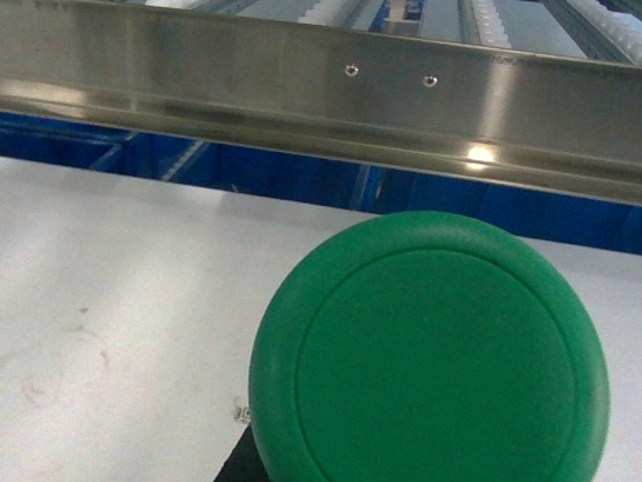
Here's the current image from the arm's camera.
Can you see a green button? True or false?
=> true
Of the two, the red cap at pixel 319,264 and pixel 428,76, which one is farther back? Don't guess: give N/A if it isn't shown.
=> N/A
Measure how far pixel 436,336 and pixel 548,430 are from each other. I need it in inches. Just the number.
=> 0.6
